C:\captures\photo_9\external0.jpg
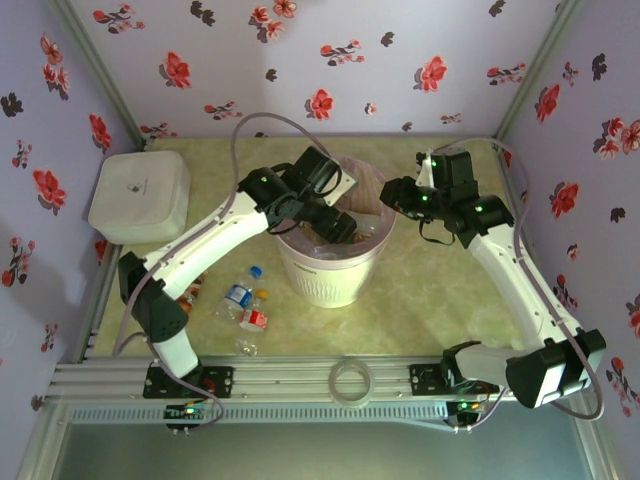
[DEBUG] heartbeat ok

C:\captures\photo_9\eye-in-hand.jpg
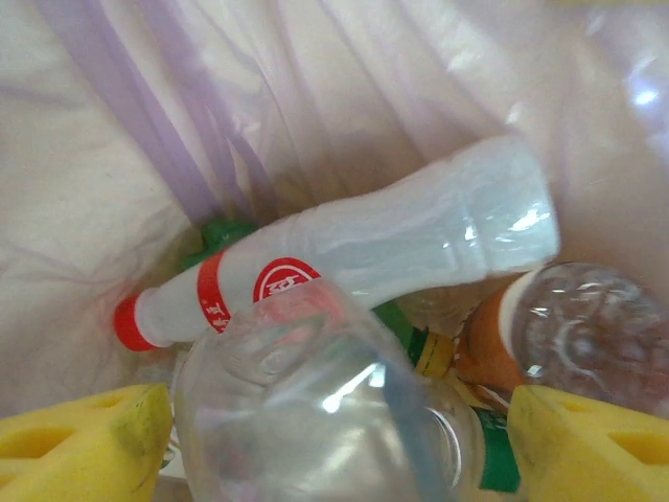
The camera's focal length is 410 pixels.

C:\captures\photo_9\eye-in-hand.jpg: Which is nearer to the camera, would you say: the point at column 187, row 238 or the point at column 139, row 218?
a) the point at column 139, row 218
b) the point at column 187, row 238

a

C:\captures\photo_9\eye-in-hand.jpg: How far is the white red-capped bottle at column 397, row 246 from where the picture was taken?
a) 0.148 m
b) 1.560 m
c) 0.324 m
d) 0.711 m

a

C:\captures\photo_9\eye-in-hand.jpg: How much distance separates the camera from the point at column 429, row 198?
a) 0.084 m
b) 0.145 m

b

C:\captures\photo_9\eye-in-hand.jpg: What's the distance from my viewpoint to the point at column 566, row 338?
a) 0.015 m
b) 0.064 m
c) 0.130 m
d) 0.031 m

c

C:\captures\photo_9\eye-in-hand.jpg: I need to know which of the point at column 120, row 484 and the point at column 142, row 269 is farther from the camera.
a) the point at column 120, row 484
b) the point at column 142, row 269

b

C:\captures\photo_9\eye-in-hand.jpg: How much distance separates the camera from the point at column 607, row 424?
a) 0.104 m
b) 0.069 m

b

